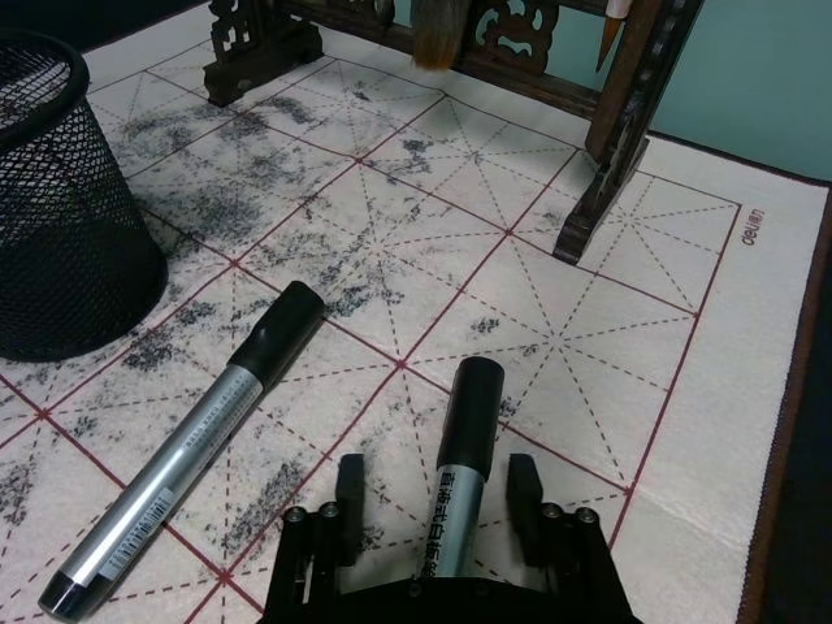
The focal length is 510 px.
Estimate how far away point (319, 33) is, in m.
0.38
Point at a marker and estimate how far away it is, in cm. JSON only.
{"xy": [94, 568], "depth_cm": 15.3}
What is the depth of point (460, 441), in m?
0.18
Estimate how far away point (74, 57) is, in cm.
18.0
